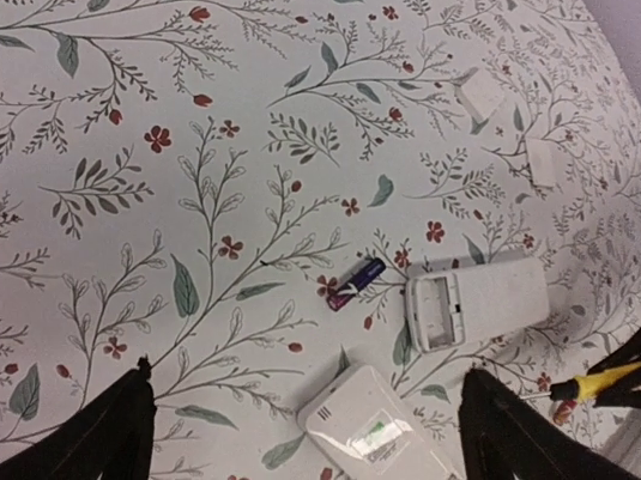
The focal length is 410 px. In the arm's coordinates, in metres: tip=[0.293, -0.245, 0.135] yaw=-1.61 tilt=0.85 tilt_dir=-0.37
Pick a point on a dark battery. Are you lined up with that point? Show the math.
Dark battery: pixel (356, 283)
Going straight down, the gripper lands at: (223, 358)
Gap right in the image ≈ 0.076 m
Gap up in the image ≈ 0.045 m
Image right, in the arm's axes = (cos(yaw), sin(yaw)) = (cos(-1.61), sin(-1.61)) = (-0.039, -0.999)
Image up, in the arm's axes = (-sin(yaw), cos(yaw)) = (0.999, -0.039)
Move = gap right × image right + gap up × image up = 0.076 × (-0.039, -0.999) + 0.045 × (0.999, -0.039) = (0.042, -0.078) m
Target = tip + move = (0.293, -0.245) + (0.042, -0.078) = (0.335, -0.323) m
Length of the move = √(0.042² + (-0.078)²) = 0.089 m
Lined up (within 0.02 m)? 0.089 ≥ 0.02, so no
